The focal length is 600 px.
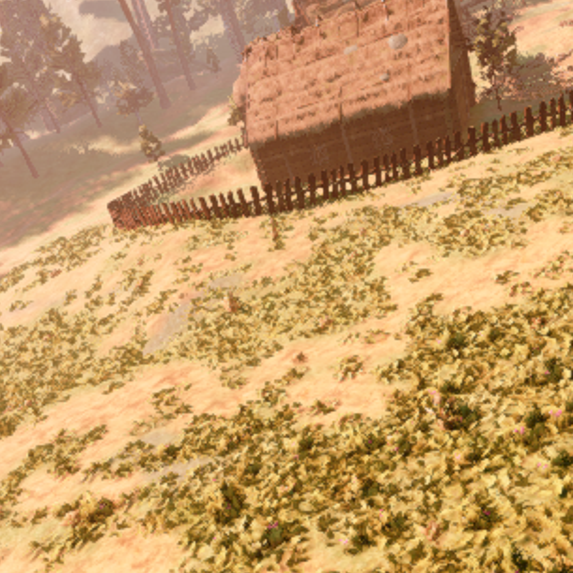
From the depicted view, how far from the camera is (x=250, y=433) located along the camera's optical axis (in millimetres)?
13859

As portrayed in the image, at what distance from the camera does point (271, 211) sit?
91.5 feet

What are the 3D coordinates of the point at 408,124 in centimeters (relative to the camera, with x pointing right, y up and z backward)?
(682, 871, -3660)

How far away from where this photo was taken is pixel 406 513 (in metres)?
8.98

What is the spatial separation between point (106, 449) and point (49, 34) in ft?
212

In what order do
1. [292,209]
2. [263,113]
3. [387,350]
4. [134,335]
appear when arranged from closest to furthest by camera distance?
[387,350] < [134,335] < [292,209] < [263,113]

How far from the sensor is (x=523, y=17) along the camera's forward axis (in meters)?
57.1

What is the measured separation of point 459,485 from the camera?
9.13 meters

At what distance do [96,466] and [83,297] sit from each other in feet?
43.4

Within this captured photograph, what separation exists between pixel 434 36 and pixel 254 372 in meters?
25.2

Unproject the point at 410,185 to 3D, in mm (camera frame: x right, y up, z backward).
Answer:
(5238, 4052, -27160)

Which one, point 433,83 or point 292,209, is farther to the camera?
point 433,83

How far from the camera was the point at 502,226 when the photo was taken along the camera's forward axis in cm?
2035

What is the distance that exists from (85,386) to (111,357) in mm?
1742

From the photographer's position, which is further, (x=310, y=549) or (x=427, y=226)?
(x=427, y=226)

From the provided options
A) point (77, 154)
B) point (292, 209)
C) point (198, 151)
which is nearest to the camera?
point (292, 209)

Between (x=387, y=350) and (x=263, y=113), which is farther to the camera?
(x=263, y=113)

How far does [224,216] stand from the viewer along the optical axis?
28654mm

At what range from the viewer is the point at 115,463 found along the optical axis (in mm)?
14700

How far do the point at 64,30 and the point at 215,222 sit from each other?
164 ft

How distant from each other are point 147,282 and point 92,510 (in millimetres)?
13133

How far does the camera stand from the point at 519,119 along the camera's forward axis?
35318 millimetres

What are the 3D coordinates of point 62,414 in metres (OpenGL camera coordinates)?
(-7.21, -4.15, -18.66)
